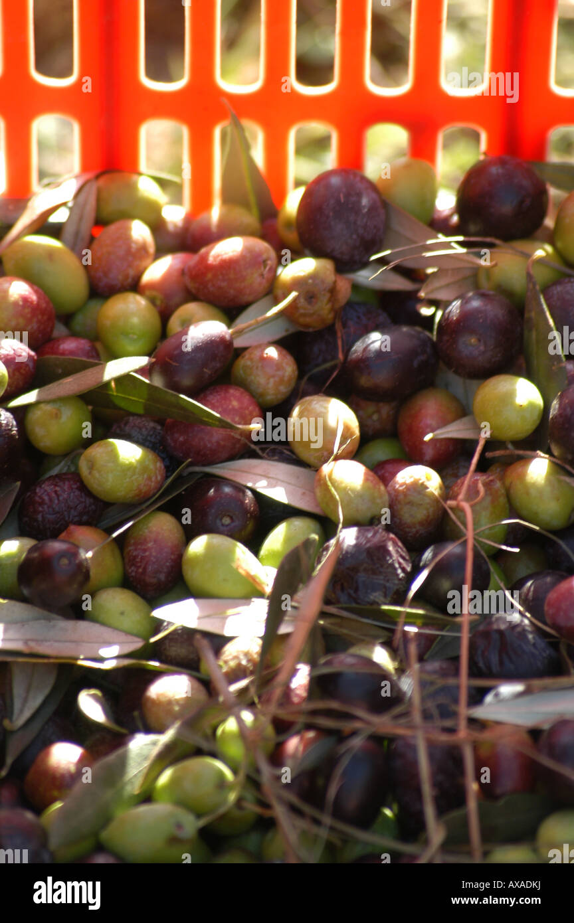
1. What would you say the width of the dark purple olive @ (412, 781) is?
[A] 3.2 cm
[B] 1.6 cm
B
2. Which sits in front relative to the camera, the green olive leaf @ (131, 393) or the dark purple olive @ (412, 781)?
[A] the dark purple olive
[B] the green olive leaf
A
